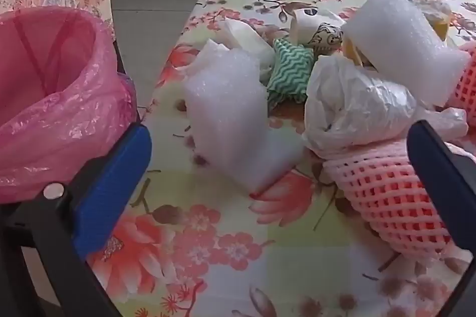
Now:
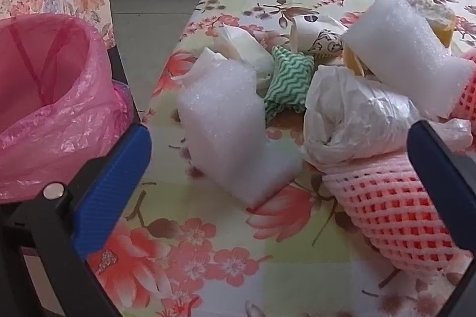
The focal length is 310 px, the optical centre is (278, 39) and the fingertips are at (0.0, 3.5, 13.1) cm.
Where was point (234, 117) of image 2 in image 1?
[238, 105]
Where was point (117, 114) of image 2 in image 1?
[122, 104]
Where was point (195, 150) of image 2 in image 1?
[199, 138]
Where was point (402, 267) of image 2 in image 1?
[401, 250]
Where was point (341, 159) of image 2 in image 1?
[341, 146]
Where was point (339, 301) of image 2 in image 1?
[340, 284]
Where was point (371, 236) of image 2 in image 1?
[371, 220]
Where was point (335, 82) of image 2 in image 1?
[335, 72]
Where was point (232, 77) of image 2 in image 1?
[236, 65]
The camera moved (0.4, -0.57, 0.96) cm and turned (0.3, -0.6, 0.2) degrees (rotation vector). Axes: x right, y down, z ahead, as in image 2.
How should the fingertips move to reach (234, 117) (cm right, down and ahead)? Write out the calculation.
In image 1: (238, 105)
Lens distortion: too large to triangulate
Estimated depth ~ 19.4 cm
Right of the camera ~ -2.8 cm
Down from the camera ~ 5.1 cm
Offset = (right, down, depth) - fingertips = (-2.8, 5.1, 19.4) - (0.0, 3.5, 13.1) = (-2.8, 1.6, 6.3) cm
Between the fingers? no
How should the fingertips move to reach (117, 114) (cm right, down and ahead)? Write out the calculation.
In image 1: (122, 104)
Lens distortion: too large to triangulate
Estimated depth ~ 23.8 cm
Right of the camera ~ -14.0 cm
Down from the camera ~ 6.6 cm
Offset = (right, down, depth) - fingertips = (-14.0, 6.6, 23.8) - (0.0, 3.5, 13.1) = (-14.0, 3.1, 10.7) cm
Between the fingers? no
